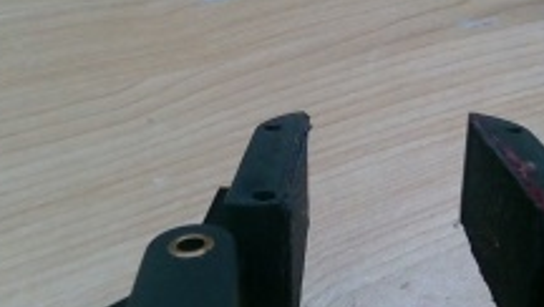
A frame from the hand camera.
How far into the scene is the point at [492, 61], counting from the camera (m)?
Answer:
0.219 metres
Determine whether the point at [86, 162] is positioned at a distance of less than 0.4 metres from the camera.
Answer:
yes
